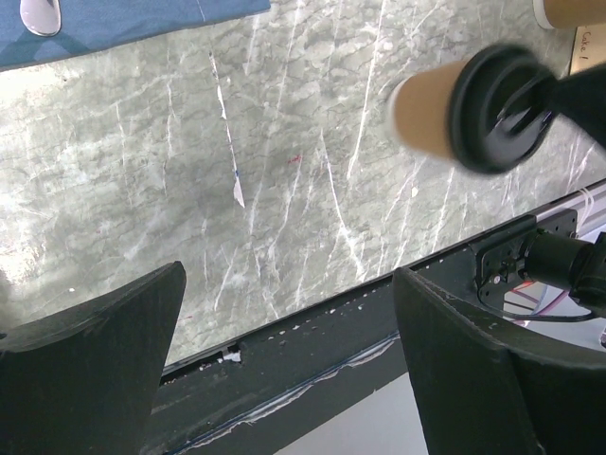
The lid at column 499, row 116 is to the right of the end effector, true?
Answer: yes
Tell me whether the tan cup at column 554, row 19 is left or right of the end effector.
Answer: right
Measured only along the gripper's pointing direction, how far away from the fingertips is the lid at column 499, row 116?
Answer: 12.8 centimetres
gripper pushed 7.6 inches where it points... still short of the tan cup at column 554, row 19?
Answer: yes
